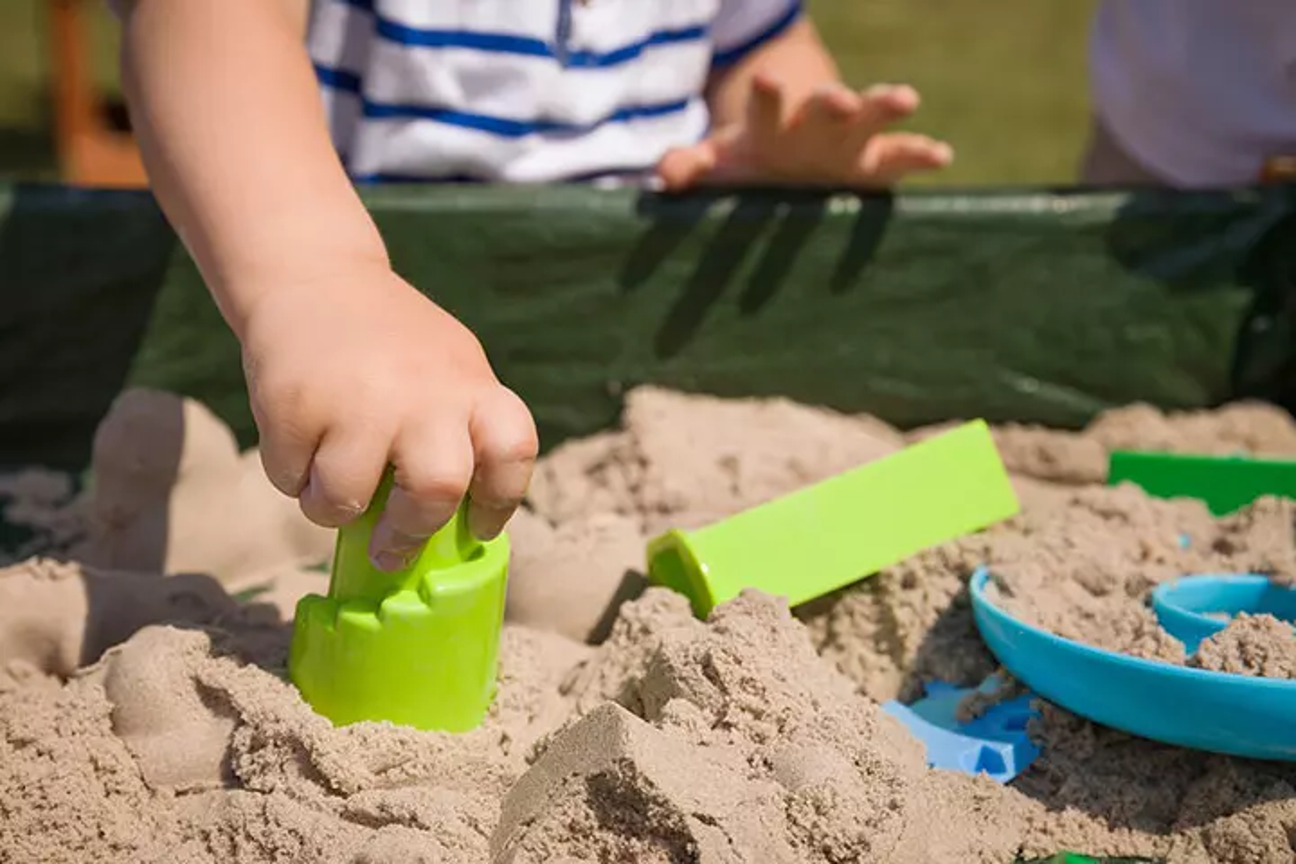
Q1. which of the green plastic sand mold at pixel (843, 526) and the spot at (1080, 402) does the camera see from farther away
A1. spot at (1080, 402)

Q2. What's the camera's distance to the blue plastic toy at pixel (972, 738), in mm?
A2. 570

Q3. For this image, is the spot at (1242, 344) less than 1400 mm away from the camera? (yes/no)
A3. Yes

